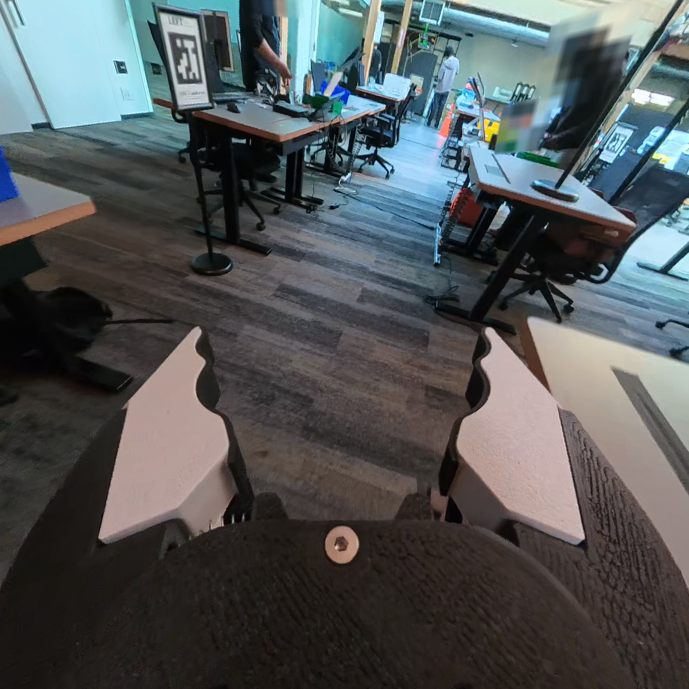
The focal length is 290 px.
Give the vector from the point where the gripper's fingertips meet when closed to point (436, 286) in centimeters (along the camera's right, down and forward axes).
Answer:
(72.2, -43.9, 210.4)

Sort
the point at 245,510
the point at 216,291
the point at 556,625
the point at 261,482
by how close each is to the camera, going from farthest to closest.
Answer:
the point at 216,291
the point at 261,482
the point at 245,510
the point at 556,625

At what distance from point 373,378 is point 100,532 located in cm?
143.8

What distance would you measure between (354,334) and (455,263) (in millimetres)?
1490

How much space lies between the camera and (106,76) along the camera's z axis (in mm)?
3412

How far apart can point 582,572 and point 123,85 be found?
5622 mm

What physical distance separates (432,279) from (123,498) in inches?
95.94

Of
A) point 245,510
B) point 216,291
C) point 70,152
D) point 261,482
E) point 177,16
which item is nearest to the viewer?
point 245,510

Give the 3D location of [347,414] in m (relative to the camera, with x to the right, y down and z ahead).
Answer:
(0.012, 0.313, 1.296)

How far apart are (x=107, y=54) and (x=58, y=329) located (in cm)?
431.0

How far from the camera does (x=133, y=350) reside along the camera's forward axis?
4.345 ft

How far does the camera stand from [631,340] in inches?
86.99

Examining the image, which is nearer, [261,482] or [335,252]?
[261,482]

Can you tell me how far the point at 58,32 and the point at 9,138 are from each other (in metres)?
1.241

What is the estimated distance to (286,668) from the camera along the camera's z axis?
0.125 feet

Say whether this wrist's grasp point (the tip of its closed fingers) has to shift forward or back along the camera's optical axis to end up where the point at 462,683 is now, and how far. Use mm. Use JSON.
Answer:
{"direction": "back", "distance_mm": 116}

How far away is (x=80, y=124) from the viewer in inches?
130.80

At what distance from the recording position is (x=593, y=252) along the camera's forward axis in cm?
177.7

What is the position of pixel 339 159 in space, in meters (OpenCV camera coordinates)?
(-0.068, -2.580, 4.039)

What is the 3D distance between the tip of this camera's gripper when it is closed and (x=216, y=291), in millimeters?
1776

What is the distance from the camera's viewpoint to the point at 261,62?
243.8 cm

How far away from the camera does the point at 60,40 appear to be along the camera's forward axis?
2.920 m

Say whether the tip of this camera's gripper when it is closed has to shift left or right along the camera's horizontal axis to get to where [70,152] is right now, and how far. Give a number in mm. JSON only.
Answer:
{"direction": "left", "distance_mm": 2593}

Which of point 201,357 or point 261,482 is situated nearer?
point 201,357

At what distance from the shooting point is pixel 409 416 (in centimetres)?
135.1

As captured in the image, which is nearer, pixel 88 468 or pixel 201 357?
pixel 88 468

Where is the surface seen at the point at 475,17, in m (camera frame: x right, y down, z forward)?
(1.924, -4.812, 4.252)
